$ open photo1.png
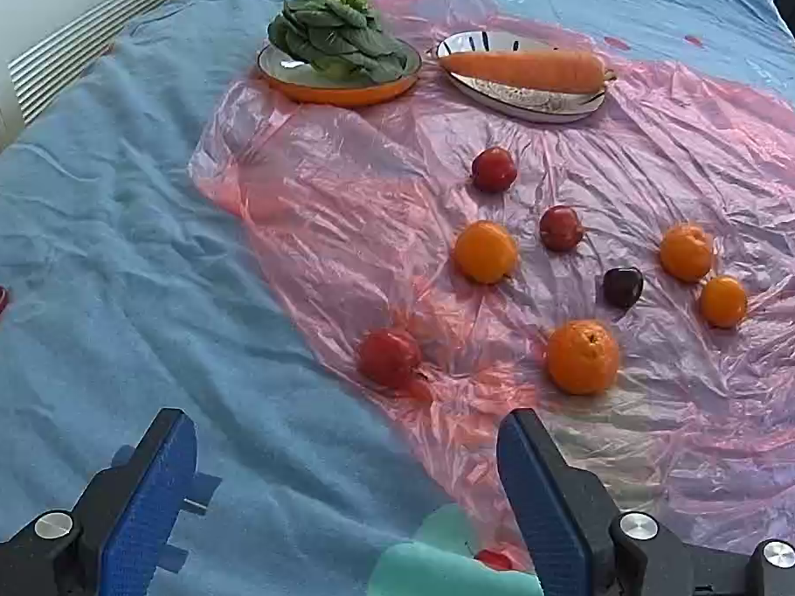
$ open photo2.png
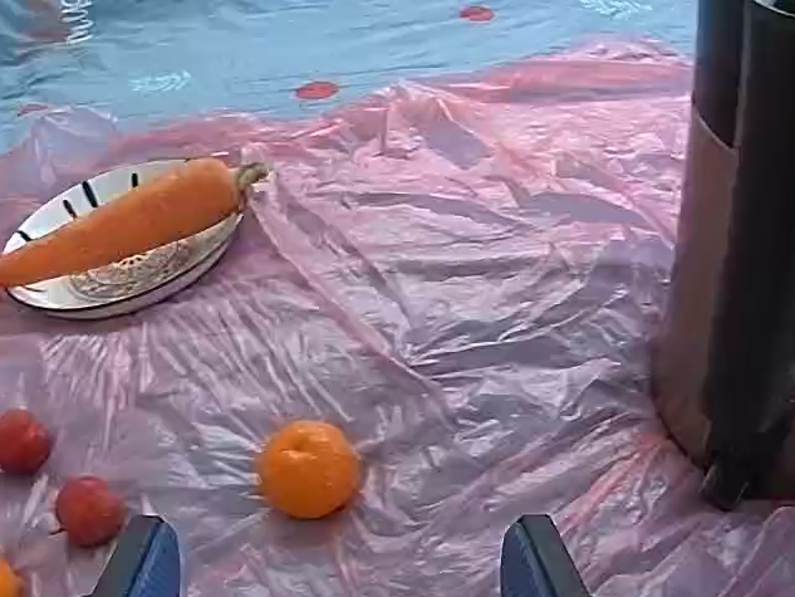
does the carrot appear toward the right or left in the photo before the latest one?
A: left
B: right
B: right
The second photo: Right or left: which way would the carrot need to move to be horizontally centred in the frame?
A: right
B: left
A: right
